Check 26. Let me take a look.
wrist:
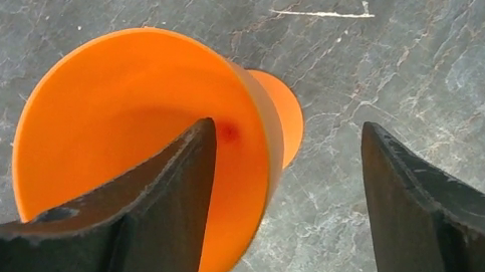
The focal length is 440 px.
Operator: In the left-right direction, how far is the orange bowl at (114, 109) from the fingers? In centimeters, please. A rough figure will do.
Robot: left: 6 cm
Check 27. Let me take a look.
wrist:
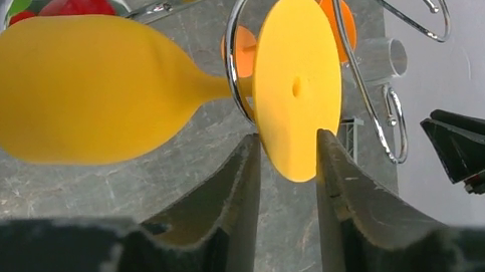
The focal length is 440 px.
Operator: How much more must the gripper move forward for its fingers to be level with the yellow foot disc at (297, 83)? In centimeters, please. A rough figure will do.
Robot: 3 cm
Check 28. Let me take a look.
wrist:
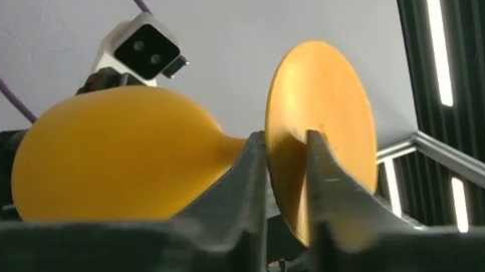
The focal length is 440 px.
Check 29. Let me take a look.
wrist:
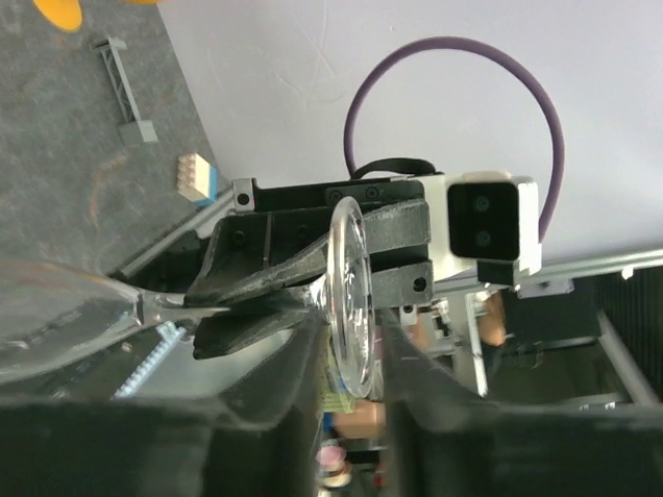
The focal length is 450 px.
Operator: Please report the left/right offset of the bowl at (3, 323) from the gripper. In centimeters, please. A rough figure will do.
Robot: left: 12 cm
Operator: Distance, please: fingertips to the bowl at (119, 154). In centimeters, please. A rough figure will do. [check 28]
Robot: 9 cm
